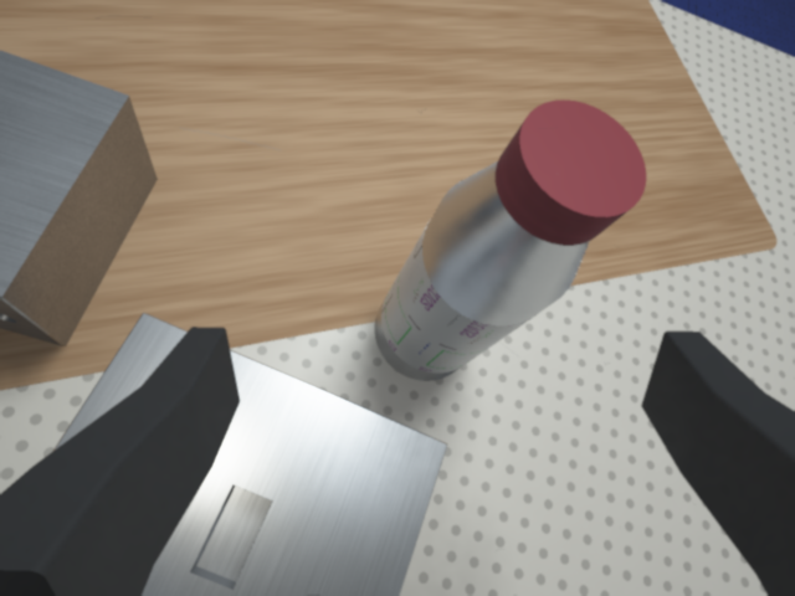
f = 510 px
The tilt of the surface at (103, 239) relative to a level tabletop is 90 degrees.
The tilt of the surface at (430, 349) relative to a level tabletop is 90 degrees.
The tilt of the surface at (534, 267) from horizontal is 70 degrees.
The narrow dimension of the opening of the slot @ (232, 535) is 0.013 m.
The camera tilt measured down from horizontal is 65 degrees.
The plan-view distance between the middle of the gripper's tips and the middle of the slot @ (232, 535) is 0.056 m.
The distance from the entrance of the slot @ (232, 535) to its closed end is 0.016 m.
